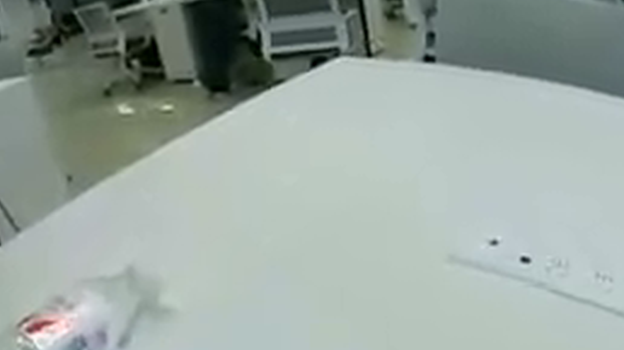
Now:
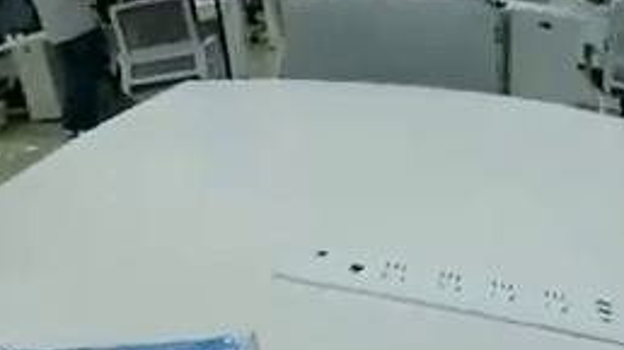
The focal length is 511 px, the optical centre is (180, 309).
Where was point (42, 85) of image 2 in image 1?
[178, 47]
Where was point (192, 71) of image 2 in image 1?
[333, 42]
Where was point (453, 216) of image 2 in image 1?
[603, 220]
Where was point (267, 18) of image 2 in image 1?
out of view
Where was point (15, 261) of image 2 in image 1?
[195, 218]
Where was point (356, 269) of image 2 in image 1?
[522, 259]
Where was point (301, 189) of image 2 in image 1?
[467, 177]
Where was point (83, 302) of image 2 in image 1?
[270, 264]
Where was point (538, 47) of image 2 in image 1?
out of view
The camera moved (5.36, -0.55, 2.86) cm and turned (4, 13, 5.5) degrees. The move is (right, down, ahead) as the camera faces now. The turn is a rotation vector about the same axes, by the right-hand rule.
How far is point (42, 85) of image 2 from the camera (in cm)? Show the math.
Match in image 1: (178, 47)
Lens distortion: too large to triangulate
Estimated depth ~ 378.3 cm
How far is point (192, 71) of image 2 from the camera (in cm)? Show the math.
Match in image 1: (333, 42)
Lens distortion: too large to triangulate
Estimated depth ~ 269.2 cm
